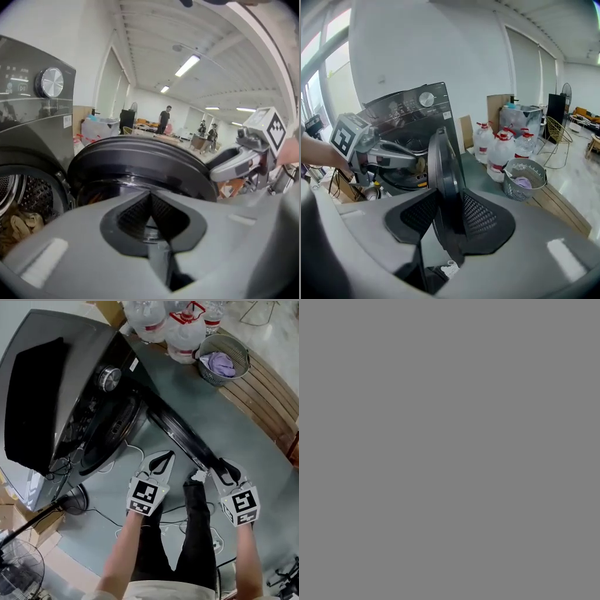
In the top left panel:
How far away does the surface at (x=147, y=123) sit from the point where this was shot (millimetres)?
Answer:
Around 5351 mm
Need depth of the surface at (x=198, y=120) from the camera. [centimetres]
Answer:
Around 550.7 cm
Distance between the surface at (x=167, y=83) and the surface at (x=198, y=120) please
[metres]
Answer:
Around 3.395 m
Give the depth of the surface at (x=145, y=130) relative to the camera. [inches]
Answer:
Around 194.6 in
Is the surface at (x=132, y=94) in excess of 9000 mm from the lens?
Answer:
No
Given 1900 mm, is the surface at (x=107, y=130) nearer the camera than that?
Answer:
Yes
